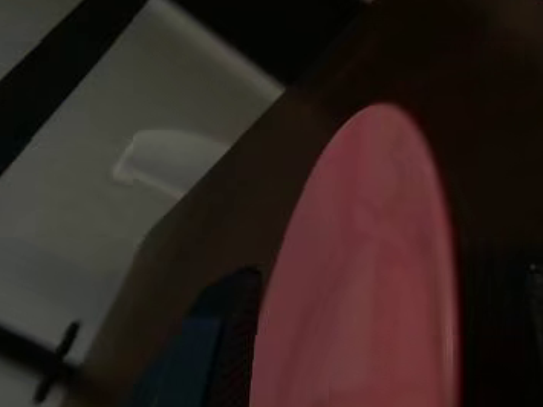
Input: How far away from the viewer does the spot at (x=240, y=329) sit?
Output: 9.0 cm.
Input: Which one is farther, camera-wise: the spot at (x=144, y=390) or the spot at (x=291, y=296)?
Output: The spot at (x=291, y=296).
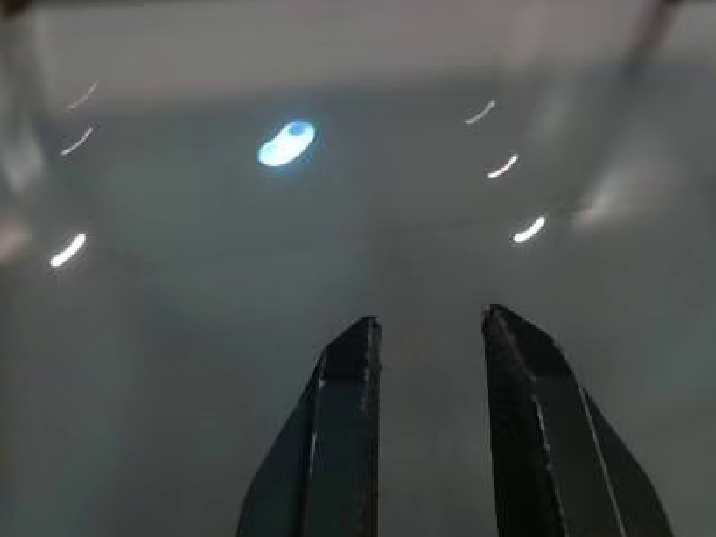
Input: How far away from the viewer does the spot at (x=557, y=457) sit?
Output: 7.8 cm.
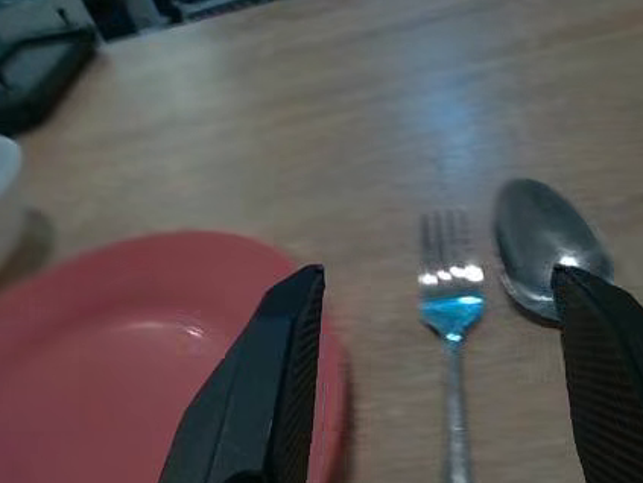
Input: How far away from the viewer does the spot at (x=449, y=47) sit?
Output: 48.6 cm.
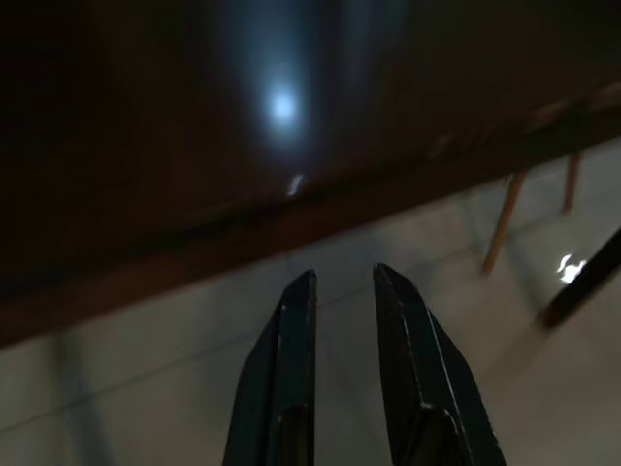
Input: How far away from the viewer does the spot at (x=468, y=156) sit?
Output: 26.6 cm.
